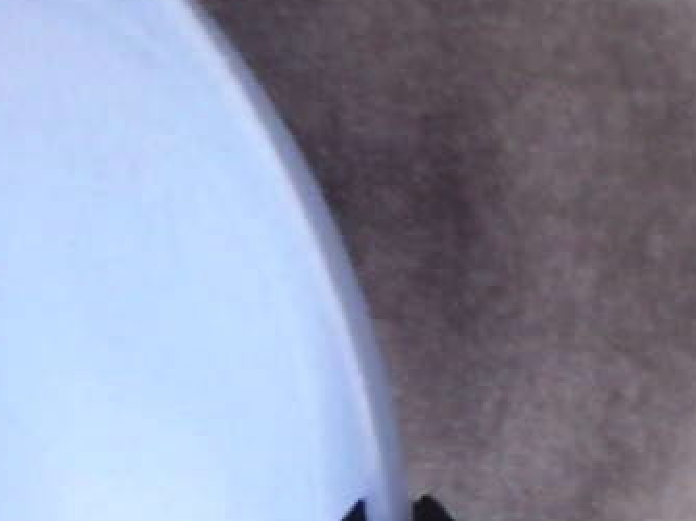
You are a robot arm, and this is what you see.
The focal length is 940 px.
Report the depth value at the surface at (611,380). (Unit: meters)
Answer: 0.175
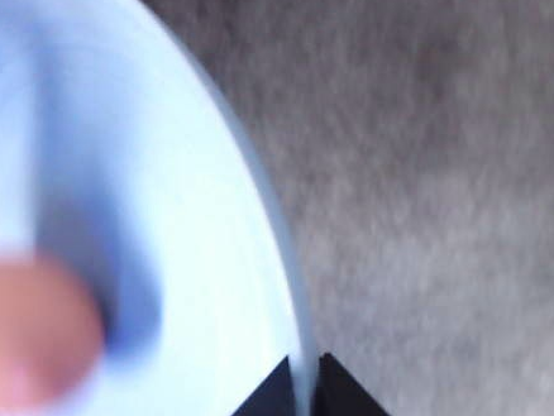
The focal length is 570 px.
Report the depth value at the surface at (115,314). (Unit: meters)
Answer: 0.170
